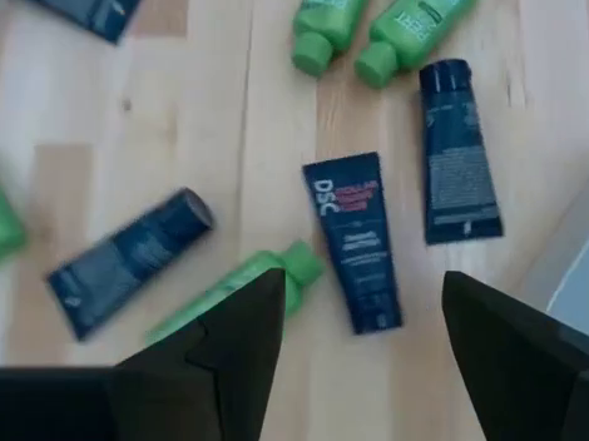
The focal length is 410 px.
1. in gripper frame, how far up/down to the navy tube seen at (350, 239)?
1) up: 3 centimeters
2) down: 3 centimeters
2)
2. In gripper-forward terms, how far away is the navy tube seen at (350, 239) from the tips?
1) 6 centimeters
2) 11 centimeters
2)
